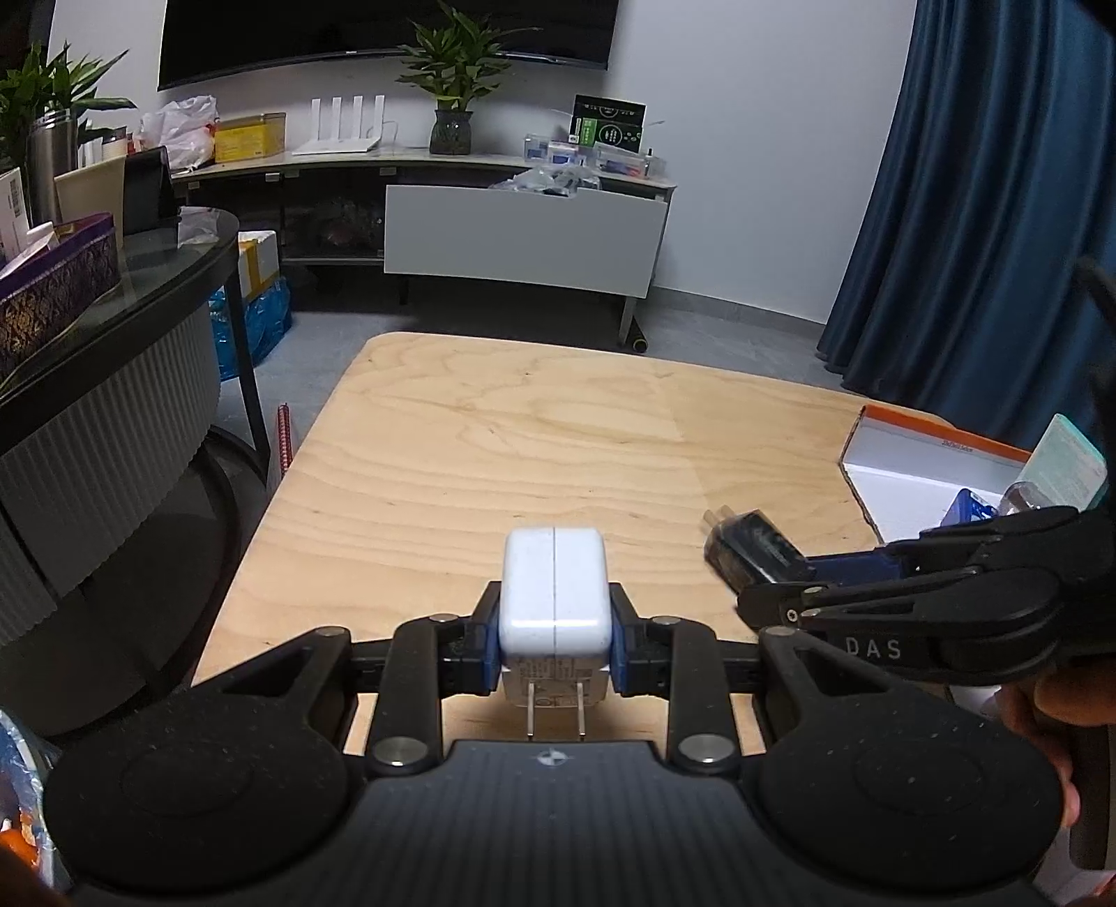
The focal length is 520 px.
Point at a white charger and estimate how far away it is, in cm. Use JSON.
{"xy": [556, 612], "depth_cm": 12.0}
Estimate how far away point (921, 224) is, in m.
1.04
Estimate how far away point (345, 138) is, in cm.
108.2
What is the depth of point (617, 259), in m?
1.03
